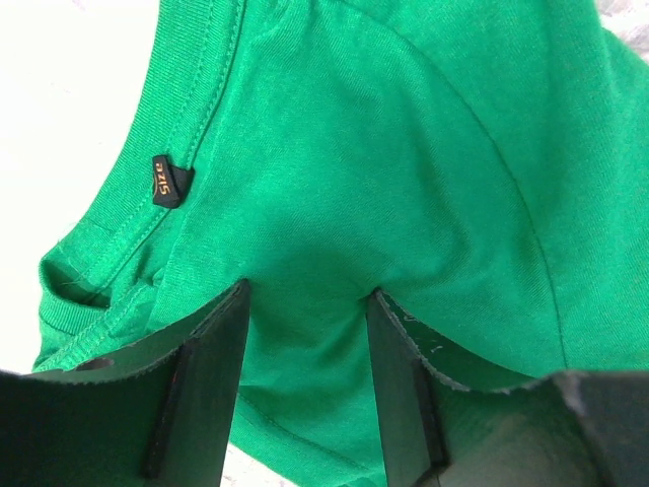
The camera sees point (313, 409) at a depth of 16.6 centimeters.
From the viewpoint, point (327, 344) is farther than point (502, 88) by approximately 3.7 centimeters.
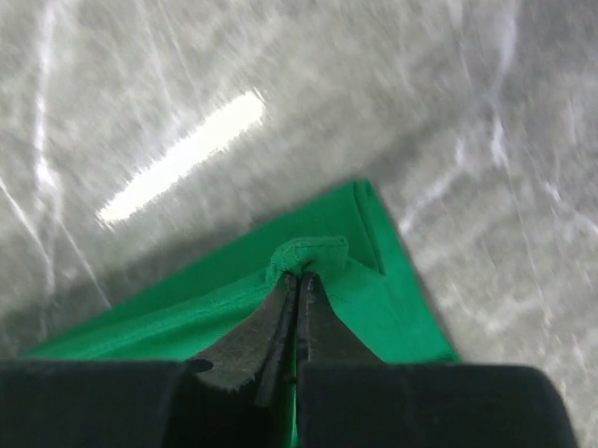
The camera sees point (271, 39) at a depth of 18.9 centimeters.
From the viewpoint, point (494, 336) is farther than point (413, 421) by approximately 19.4 centimeters.
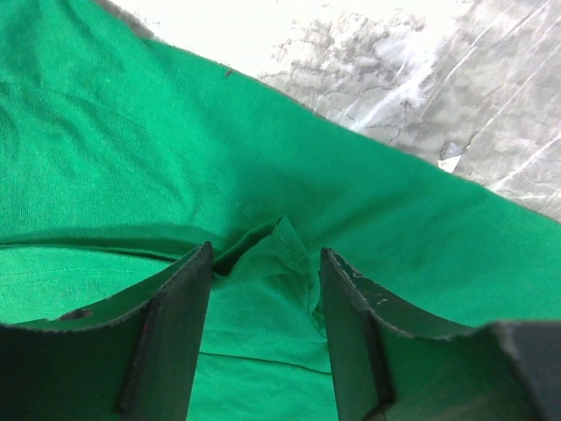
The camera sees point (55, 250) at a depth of 18.2 centimeters.
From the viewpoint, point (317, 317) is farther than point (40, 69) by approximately 4.4 centimeters.
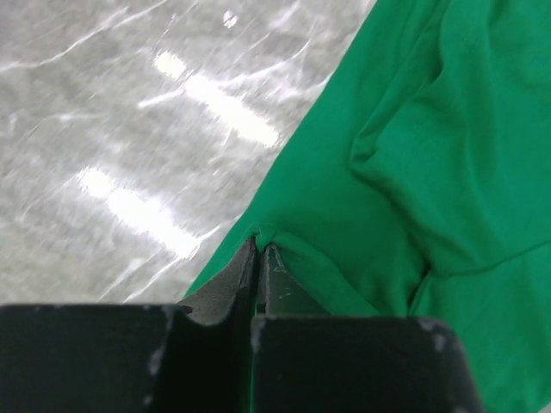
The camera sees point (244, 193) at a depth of 18.6 centimeters.
